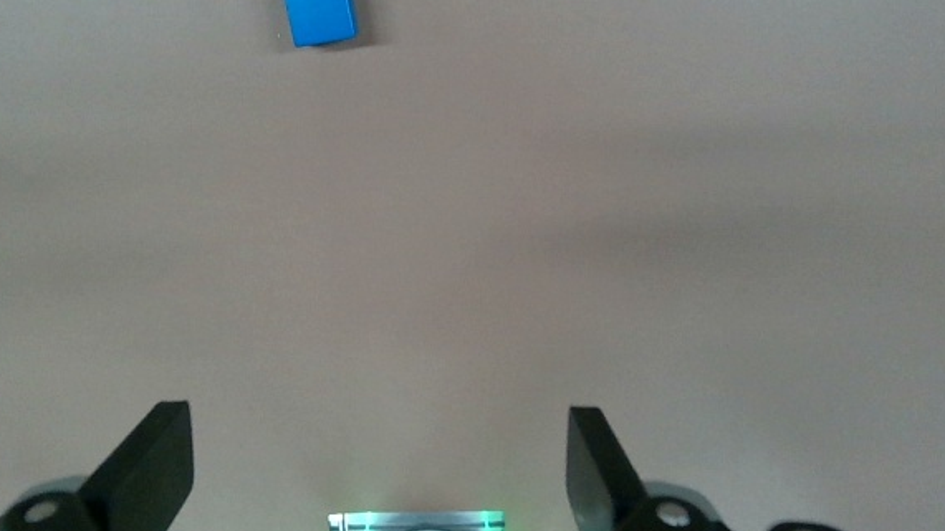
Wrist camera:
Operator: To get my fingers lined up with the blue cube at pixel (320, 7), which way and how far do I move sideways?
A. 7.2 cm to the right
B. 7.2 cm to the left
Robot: B
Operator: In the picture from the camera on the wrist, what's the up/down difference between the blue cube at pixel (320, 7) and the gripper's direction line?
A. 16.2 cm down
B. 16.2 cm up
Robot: B
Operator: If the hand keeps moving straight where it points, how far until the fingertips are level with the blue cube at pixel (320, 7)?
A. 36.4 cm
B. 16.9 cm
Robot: A
